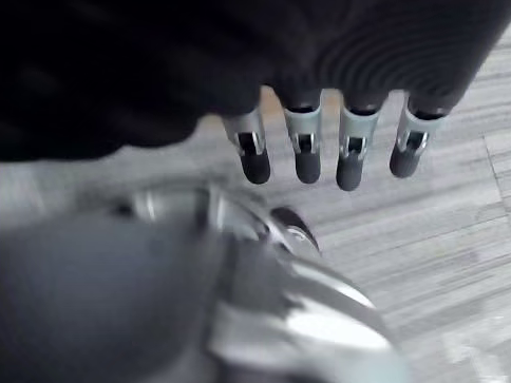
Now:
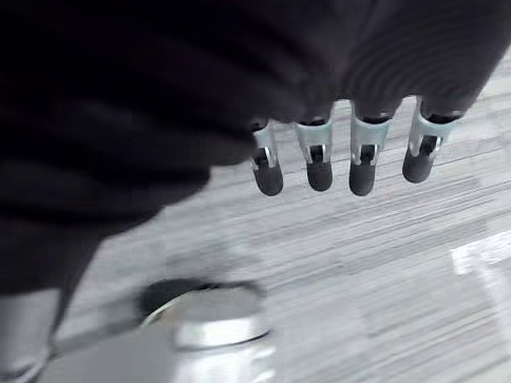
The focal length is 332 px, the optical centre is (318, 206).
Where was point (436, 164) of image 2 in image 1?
[431, 235]
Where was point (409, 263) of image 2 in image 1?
[398, 351]
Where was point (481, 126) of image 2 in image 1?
[483, 189]
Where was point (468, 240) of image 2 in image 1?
[462, 323]
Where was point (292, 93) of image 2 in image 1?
on the gripper
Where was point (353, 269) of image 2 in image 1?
hidden
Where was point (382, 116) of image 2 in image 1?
on the gripper
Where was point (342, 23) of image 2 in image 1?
on the gripper
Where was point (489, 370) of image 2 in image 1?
out of view
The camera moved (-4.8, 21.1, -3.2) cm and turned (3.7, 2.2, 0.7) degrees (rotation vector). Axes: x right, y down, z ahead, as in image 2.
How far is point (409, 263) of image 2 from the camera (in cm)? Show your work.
In image 1: (398, 351)
Lens distortion: small
Without the rotation = (398, 351) rotated by (-3.7, -2.2, -0.7) degrees = (389, 375)
Disparity in y = 375 − 263 = 112 px
Pixels from centre = 375 − 206 = 169 px
Depth = (focal length × move down − pixels from centre × move ahead) ÷ disparity = (332 × 21.1 − 169 × (-3.2)) ÷ 112 = (7005.2 − (-540.8)) ÷ 112 = 7546 ÷ 112 = 67.4 cm
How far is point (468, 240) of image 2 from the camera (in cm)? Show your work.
In image 1: (462, 323)
Lens distortion: small
Without the rotation = (462, 323) rotated by (-3.7, -2.2, -0.7) degrees = (452, 344)
Disparity in y = 344 − 240 = 104 px
Pixels from centre = 344 − 206 = 138 px
Depth = (focal length × move down − pixels from centre × move ahead) ÷ disparity = (332 × 21.1 − 138 × (-3.2)) ÷ 104 = (7005.2 − (-441.6)) ÷ 104 = 7446.8 ÷ 104 = 71.6 cm
